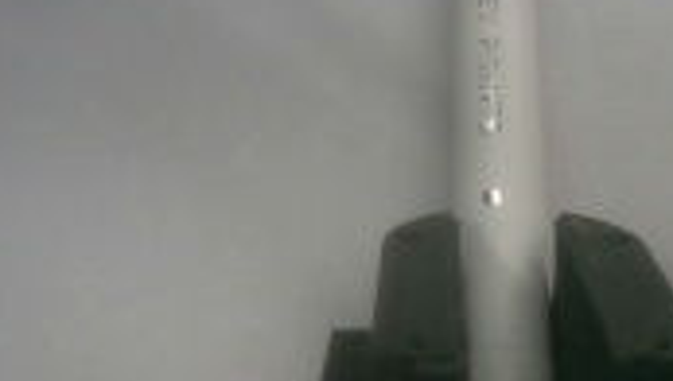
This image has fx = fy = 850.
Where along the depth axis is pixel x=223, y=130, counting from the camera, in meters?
0.137 meters.
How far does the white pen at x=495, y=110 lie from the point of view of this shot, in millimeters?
105 millimeters.
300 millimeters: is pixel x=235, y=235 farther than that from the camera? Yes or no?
No.
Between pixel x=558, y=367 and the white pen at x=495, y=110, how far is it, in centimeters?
3.5 centimeters.
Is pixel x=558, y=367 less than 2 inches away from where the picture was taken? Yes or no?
No.
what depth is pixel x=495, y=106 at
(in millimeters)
105 millimeters.
